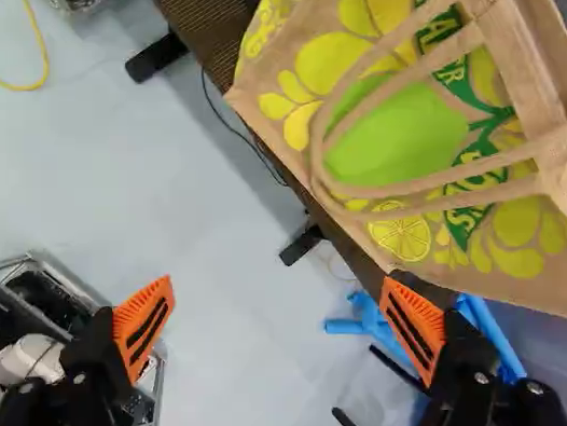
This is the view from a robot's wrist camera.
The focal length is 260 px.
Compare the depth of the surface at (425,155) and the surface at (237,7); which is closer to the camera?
the surface at (425,155)
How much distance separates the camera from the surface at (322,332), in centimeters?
about 110.4 centimeters
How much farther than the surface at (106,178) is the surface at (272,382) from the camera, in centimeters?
about 19.9 centimeters
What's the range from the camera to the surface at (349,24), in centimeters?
about 27.7 centimeters
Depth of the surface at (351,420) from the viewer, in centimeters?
about 117.2 centimeters
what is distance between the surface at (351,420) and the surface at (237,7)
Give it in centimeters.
about 156.6 centimeters
